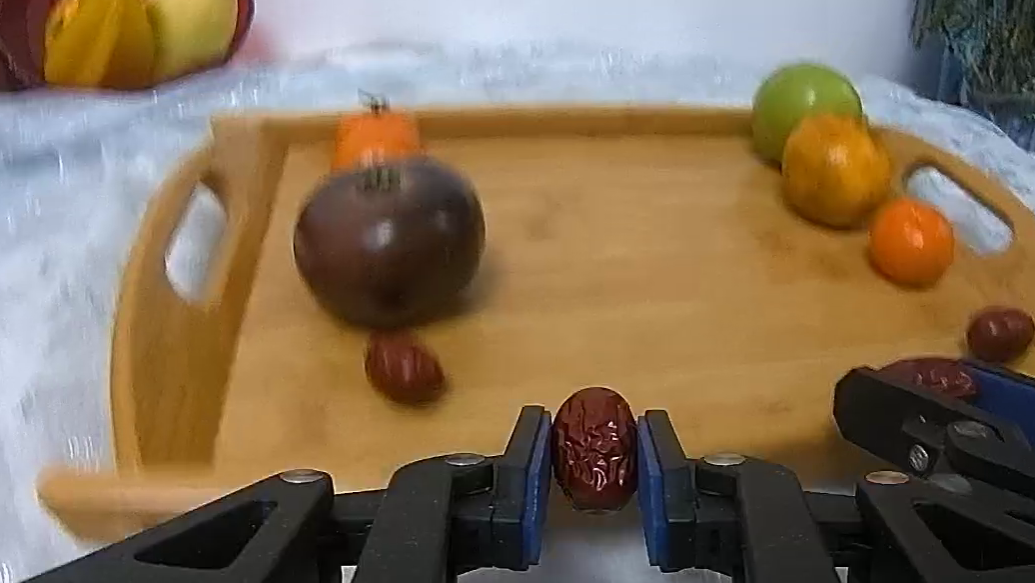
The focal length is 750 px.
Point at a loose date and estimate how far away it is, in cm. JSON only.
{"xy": [404, 366], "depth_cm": 20.4}
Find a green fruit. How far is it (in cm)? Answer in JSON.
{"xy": [804, 103], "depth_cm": 35.6}
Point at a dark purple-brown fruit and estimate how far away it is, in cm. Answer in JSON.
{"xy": [391, 247], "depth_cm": 22.1}
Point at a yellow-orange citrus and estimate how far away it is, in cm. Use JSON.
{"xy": [834, 171], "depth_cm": 31.1}
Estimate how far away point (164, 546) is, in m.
0.072
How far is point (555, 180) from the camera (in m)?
0.350
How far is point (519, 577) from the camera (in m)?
0.174
